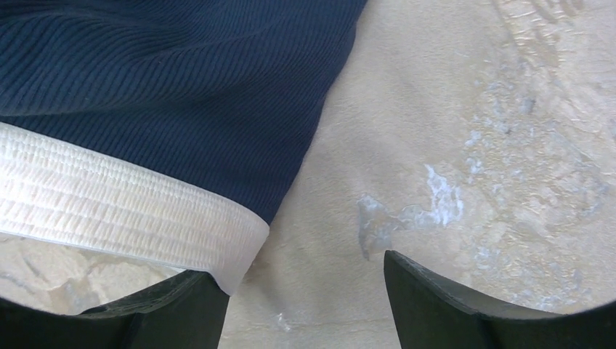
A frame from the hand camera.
Query: How far are you from the navy fabric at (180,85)? Measure from the fingertips.
A) 42.8 centimetres
B) 9.0 centimetres
C) 19.6 centimetres
D) 4.1 centimetres
Result: B)
